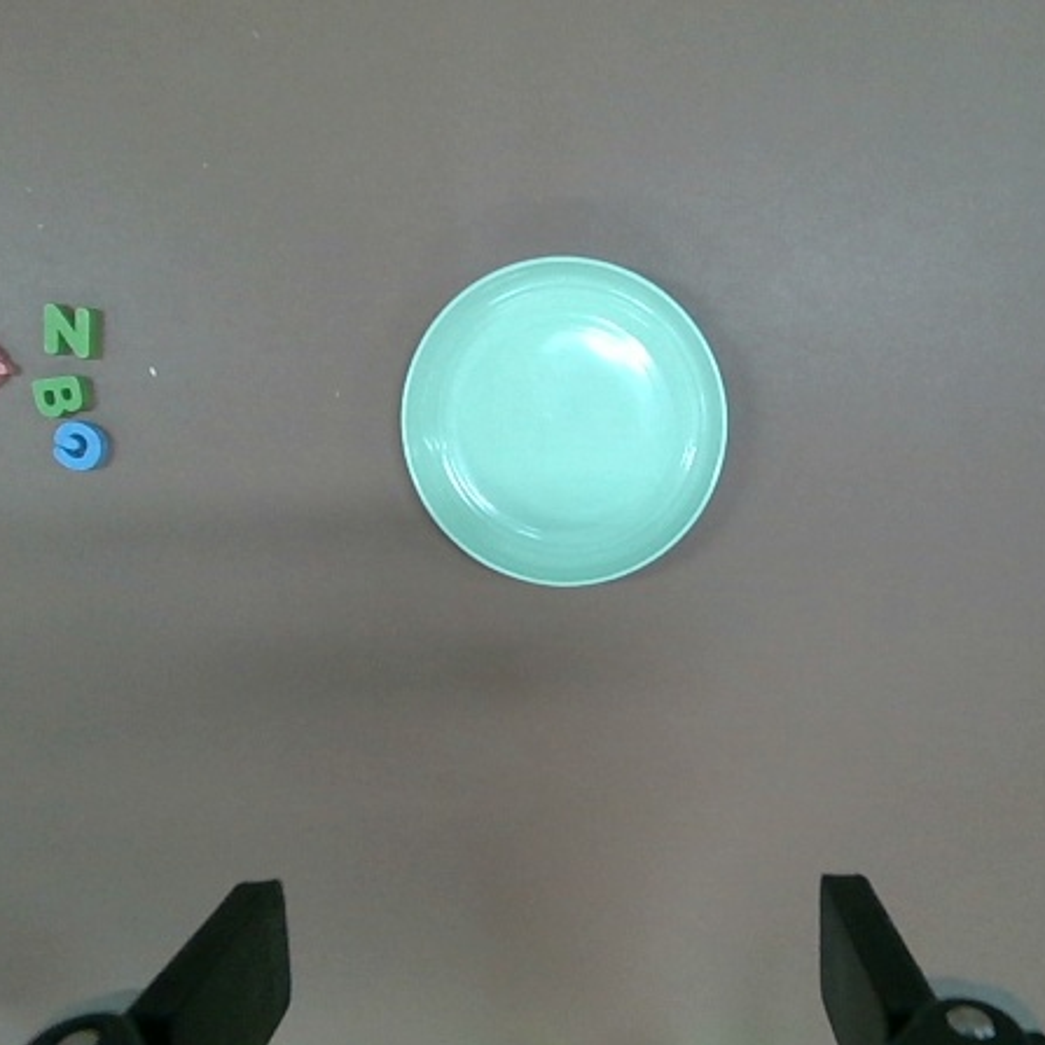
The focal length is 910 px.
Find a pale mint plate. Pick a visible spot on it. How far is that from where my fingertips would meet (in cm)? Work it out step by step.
Where the fingertips would meet: at (553, 894), depth ≈ 16.4 cm
Pale mint plate: at (564, 407), depth ≈ 56.7 cm
Ahead = object depth - fingertip depth = 56.7 - 16.4 = 40.3 cm
Right of the fingertips ≈ -2.0 cm
Down from the fingertips ≈ -15.8 cm
Distance = √(ahead² + right² + down²) = √(40.3² + (-2.0)² + (-15.8)²) = 43.3 cm
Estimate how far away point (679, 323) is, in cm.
54.1
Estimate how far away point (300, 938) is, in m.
0.65
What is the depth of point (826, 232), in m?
0.54
